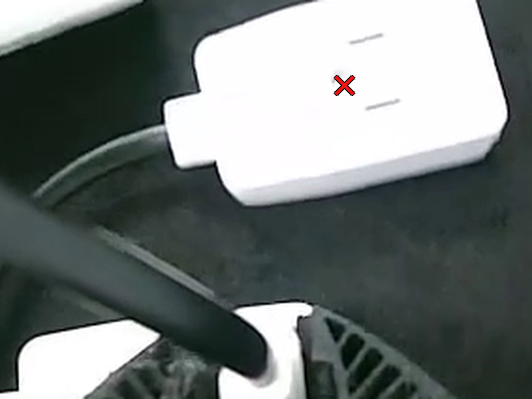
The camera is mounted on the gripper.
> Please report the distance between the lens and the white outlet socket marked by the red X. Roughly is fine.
About 141 mm.
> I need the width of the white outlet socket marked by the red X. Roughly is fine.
About 32 mm.
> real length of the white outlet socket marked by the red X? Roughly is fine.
About 56 mm.
